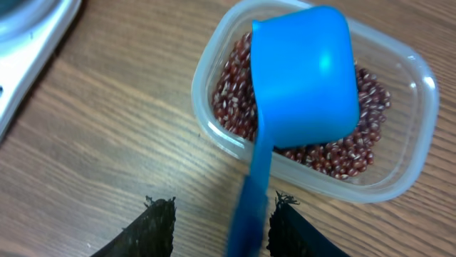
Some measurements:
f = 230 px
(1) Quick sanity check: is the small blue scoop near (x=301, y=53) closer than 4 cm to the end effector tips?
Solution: No
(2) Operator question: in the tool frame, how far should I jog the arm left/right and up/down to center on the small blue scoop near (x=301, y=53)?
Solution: Right: 4.0 cm / up: 5.6 cm
